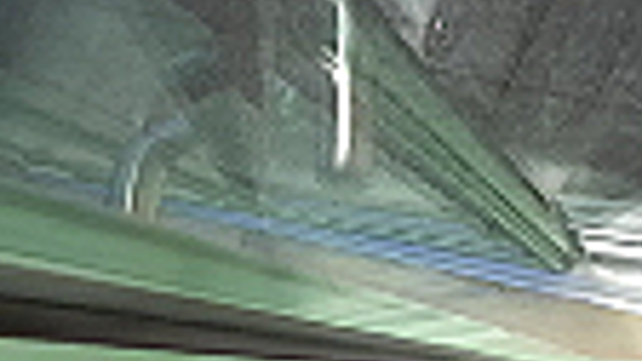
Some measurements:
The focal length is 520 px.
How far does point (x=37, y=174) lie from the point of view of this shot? About 20.6 cm.
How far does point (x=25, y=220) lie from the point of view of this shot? About 16.2 cm.
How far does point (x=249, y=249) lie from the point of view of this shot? About 28.1 cm.
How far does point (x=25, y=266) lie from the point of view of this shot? About 15.1 cm.
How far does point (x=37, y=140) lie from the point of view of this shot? About 23.4 cm.
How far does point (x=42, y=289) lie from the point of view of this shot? About 15.7 cm.
